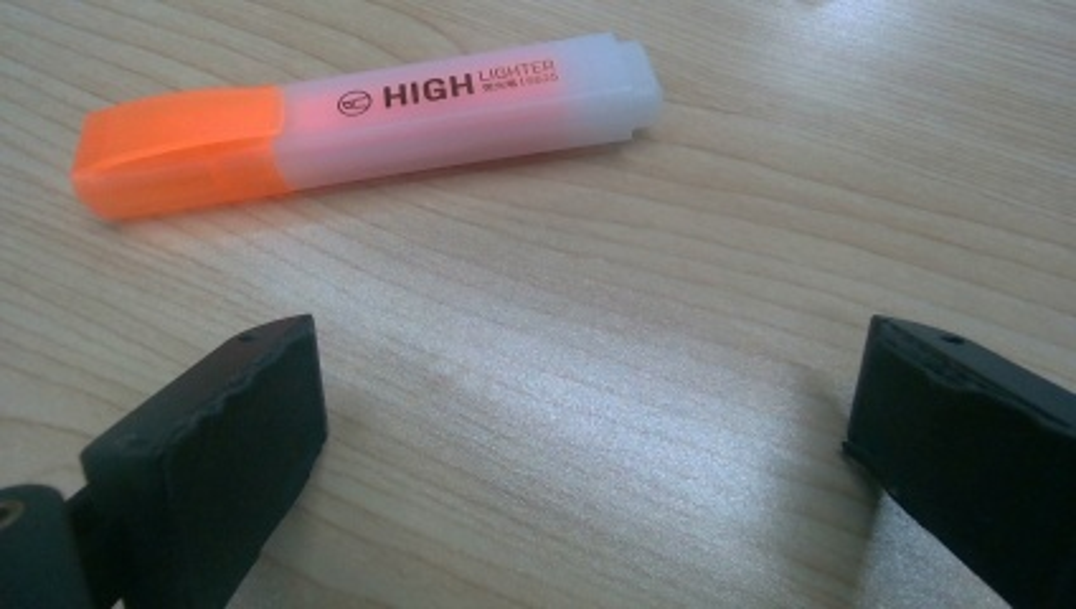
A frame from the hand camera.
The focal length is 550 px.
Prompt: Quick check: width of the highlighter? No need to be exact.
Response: 0.02 metres.

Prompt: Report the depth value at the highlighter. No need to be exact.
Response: 0.11 metres.

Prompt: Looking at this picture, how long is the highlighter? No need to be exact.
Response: 0.12 metres.

